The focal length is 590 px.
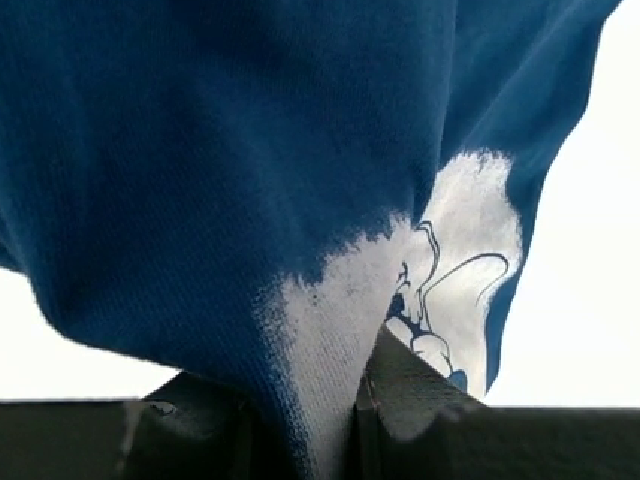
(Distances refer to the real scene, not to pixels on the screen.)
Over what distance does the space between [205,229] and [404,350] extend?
1.54 inches

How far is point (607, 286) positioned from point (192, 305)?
0.243 metres

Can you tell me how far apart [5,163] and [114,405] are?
0.071m

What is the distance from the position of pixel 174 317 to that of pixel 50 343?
265 mm

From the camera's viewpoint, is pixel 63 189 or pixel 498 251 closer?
pixel 63 189

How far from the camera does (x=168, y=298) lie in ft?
0.299

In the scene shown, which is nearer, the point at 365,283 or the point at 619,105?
the point at 365,283

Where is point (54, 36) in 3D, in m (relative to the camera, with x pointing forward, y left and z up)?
(0.096, 0.043, 0.033)

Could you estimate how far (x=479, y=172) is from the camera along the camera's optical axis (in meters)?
0.206

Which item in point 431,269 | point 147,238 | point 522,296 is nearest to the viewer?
point 147,238

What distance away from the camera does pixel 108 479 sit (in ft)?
0.116

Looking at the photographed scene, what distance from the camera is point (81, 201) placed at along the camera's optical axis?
97 mm

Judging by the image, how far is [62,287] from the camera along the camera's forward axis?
9.5 cm

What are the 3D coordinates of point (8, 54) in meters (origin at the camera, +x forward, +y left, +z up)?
(0.093, 0.049, 0.029)

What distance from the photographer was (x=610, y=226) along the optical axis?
0.872 ft

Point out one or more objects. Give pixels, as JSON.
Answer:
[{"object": "blue cloth", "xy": [216, 82]}]

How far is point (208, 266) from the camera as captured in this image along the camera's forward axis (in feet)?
0.303

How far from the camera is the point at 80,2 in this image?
0.323 ft
